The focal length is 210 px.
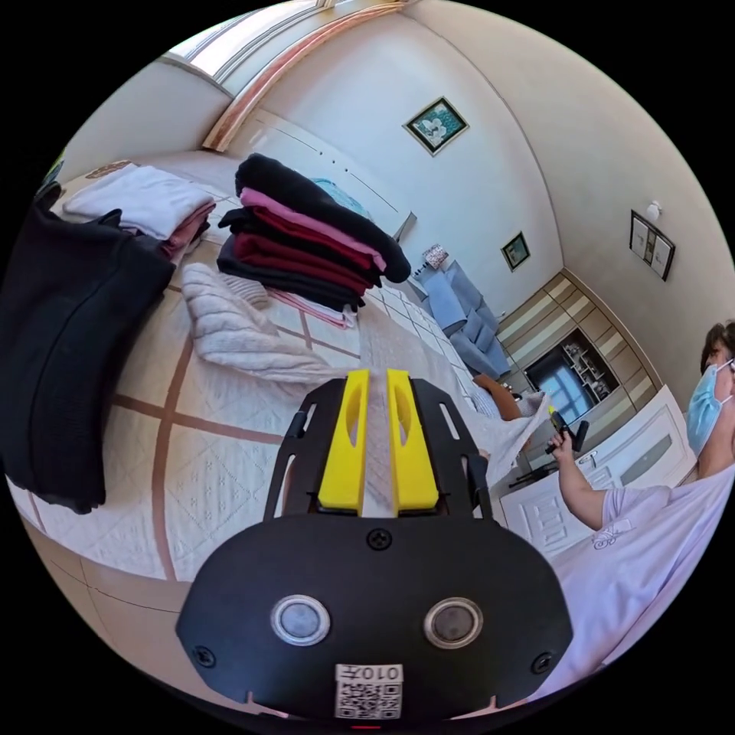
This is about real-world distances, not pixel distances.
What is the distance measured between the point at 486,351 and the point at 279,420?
4.250m

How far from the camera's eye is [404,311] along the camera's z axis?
1.115m

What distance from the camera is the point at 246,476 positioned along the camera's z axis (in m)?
0.211

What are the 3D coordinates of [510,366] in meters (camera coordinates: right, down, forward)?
(2.880, -0.176, 3.845)

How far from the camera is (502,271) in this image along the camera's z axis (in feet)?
10.106

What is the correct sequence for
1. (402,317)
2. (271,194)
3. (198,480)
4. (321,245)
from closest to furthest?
(198,480) < (271,194) < (321,245) < (402,317)

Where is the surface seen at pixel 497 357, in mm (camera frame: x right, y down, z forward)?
(2481, -330, 3737)

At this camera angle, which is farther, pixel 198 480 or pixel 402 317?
pixel 402 317

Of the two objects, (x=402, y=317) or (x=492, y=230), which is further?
(x=492, y=230)

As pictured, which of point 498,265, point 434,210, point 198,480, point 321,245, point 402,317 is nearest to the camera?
point 198,480

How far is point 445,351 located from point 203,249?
1.180m

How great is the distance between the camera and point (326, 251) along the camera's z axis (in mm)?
392

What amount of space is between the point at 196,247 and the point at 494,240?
3.672m

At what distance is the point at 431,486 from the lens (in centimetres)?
6.5

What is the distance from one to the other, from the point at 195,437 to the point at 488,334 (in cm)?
427.1

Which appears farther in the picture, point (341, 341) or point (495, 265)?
point (495, 265)

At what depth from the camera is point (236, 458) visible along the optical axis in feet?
0.703

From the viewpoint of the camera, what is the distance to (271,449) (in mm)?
252

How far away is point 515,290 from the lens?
137.53 inches

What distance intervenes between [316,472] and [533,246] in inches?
180.14

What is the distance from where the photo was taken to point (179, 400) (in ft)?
0.638

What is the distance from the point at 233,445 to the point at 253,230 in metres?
0.360

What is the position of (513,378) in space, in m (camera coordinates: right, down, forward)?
(2.892, 0.072, 3.757)
